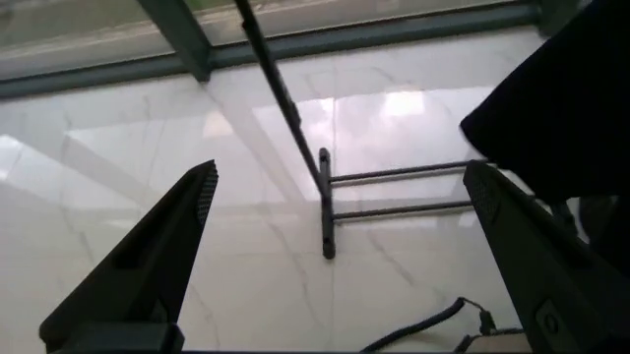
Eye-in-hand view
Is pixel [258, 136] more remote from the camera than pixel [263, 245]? yes
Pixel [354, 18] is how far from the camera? 1297 mm
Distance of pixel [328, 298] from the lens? 991 mm
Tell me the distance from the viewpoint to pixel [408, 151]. 1131 mm
